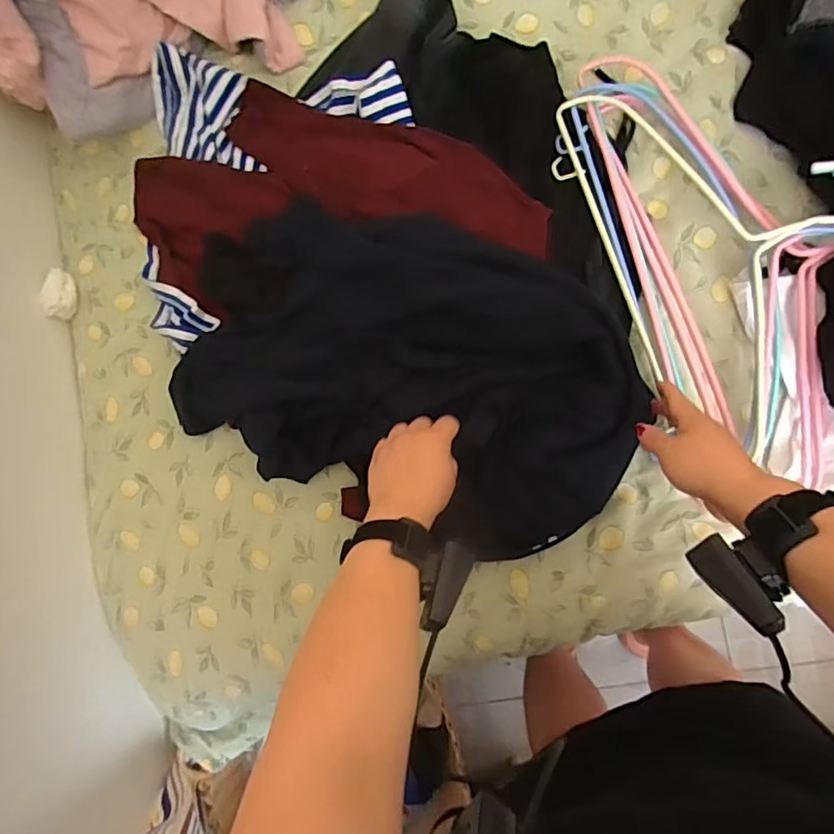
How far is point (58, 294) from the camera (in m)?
0.634
